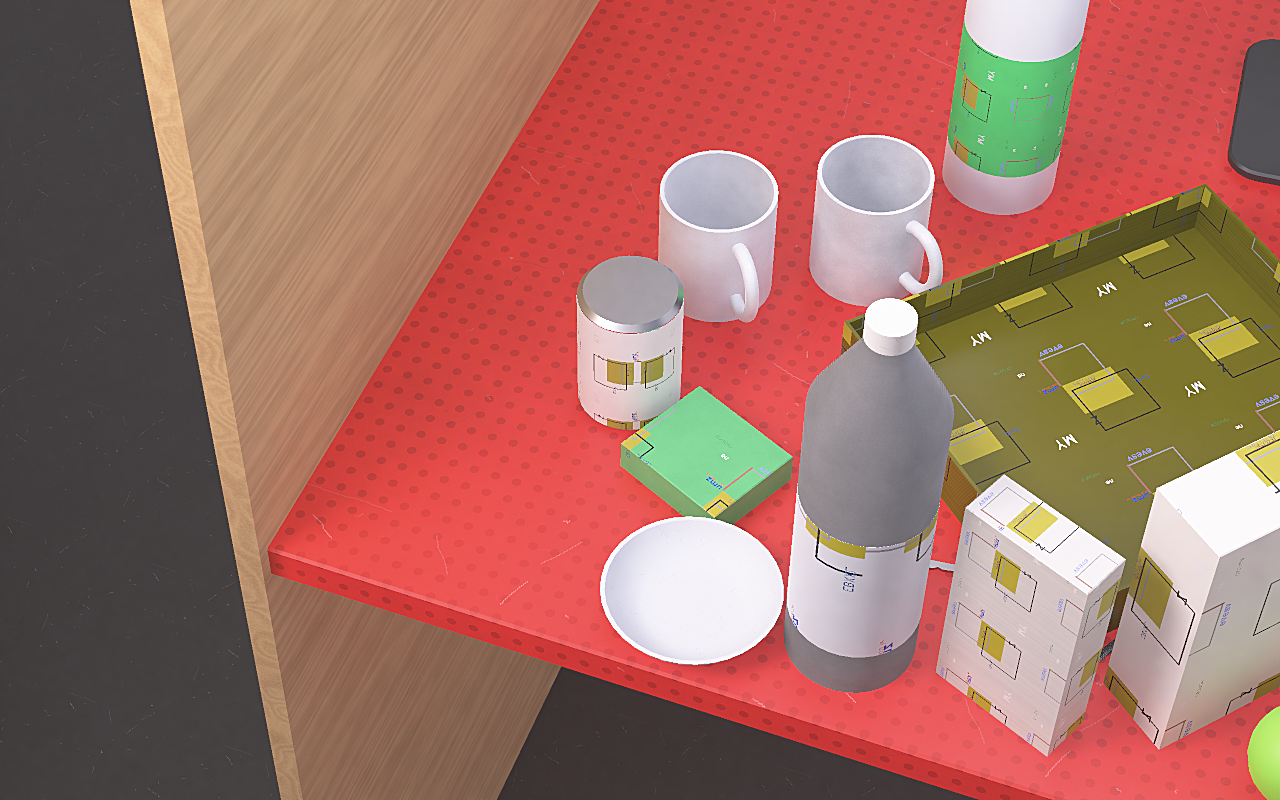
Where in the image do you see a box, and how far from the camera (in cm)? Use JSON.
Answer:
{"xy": [1027, 613], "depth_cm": 146.2}

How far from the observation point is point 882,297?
1.792 m

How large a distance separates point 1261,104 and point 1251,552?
2.098ft

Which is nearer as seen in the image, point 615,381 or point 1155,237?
point 615,381

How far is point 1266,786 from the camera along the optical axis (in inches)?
58.49

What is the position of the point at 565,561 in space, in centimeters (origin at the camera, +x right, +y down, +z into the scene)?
(-5.1, 11.0, 163.6)

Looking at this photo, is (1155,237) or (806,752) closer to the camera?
(1155,237)

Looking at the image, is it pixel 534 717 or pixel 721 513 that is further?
pixel 534 717

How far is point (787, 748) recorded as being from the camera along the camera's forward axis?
2.509m

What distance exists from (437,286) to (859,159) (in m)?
0.330

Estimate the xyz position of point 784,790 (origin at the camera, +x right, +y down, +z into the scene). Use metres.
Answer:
(0.149, 0.403, 2.475)

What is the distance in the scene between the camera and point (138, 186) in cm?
305.5

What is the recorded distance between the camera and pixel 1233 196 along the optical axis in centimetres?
188.0

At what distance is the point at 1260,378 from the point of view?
68.89 inches

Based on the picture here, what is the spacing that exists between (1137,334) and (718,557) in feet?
1.251

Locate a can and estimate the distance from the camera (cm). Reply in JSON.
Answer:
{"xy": [629, 341], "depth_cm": 163.8}

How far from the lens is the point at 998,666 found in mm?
1519

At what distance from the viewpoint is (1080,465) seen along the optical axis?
1693mm

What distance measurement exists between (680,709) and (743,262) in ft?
3.049
